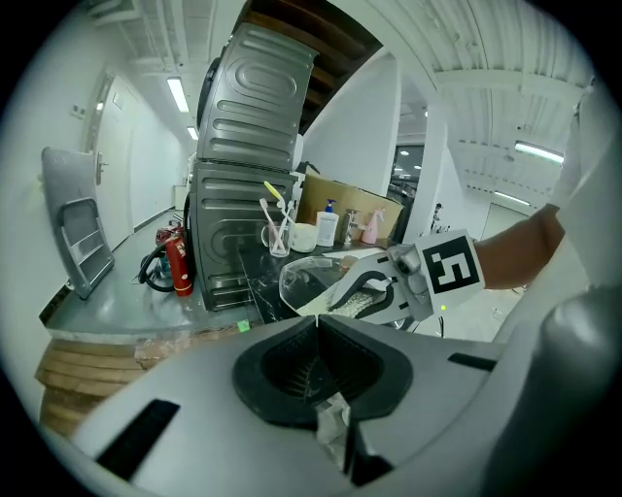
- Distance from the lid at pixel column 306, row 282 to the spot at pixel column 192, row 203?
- 63.3 cm or so.
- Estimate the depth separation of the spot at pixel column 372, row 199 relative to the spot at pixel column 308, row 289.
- Roughly 44.9 cm.
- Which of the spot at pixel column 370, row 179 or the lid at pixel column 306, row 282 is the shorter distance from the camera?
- The nearer one is the lid at pixel column 306, row 282.
